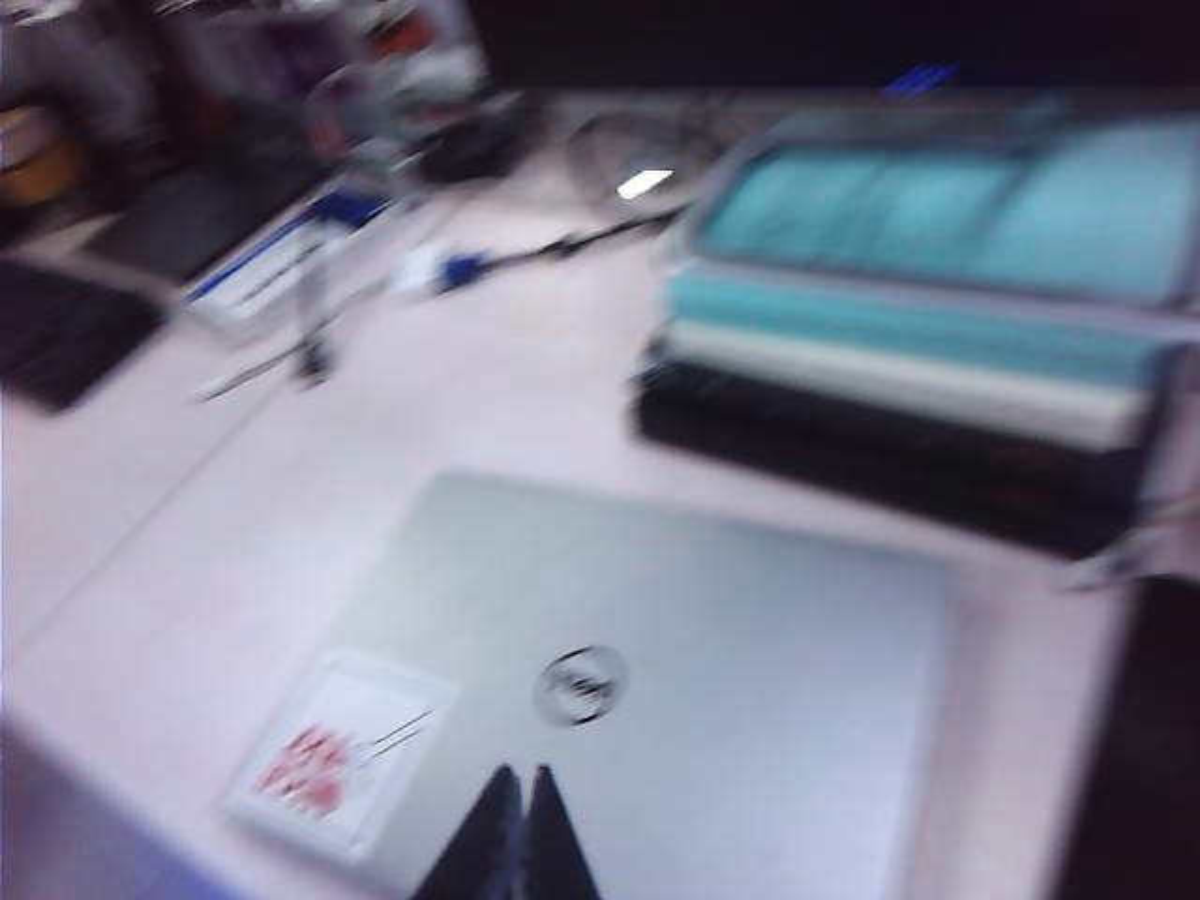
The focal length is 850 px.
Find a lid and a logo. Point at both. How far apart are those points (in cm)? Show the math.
Lid: pixel (713, 657), depth ≈ 42.4 cm
Logo: pixel (578, 685), depth ≈ 43.1 cm
Gap in the image plane ≈ 6.9 cm
Depth gap = 43.1 - 42.4 = 0.7 cm
Straight-line distance = √(gap in the image plane² + depth gap²) = √(6.9² + 0.7²) = 6.9 cm
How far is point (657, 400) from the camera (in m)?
0.531
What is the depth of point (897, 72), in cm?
39.9
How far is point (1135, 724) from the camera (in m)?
0.371
